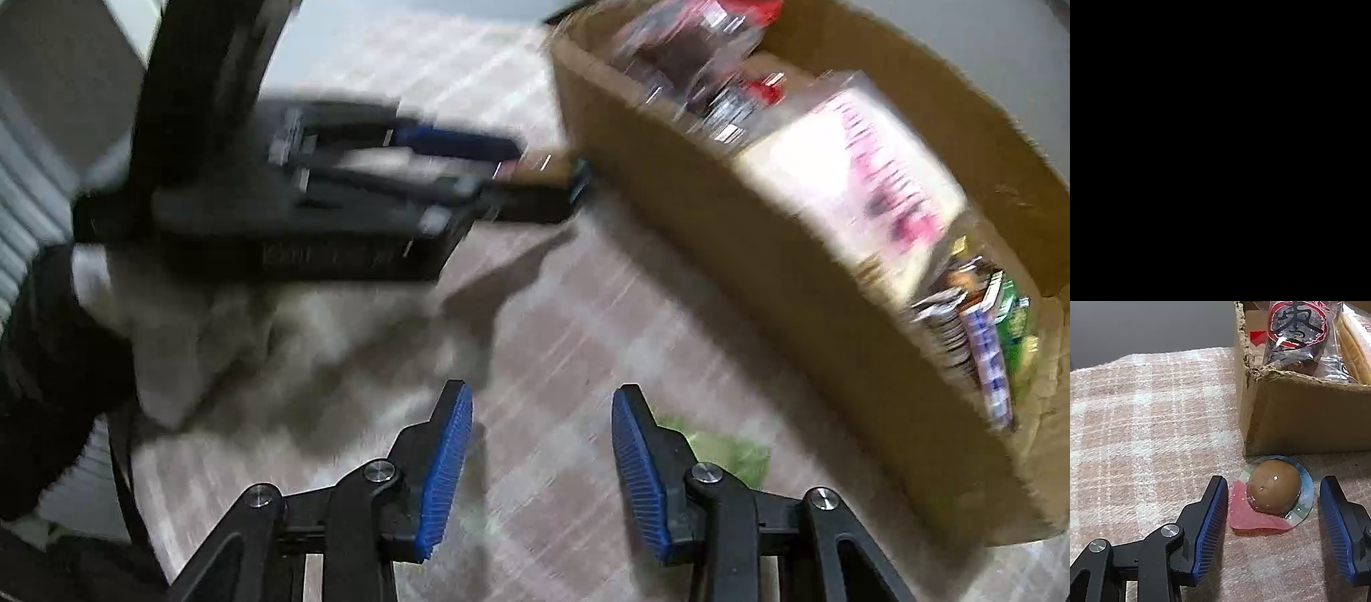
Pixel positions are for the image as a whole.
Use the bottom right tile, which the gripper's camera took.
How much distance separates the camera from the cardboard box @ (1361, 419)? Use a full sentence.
From the viewpoint of this photo, the cardboard box @ (1361, 419) is 4.2 inches away.

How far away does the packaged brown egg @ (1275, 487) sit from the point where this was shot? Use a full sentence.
Looking through the camera, the packaged brown egg @ (1275, 487) is about 4.6 inches away.

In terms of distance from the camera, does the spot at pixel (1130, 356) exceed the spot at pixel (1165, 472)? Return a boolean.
True

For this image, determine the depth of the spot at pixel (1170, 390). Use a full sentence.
Relative to the camera, the spot at pixel (1170, 390) sits at a depth of 6.6 inches.

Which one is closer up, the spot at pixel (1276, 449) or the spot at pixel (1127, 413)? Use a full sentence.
Between the spot at pixel (1276, 449) and the spot at pixel (1127, 413), the one more in the foreground is the spot at pixel (1276, 449).

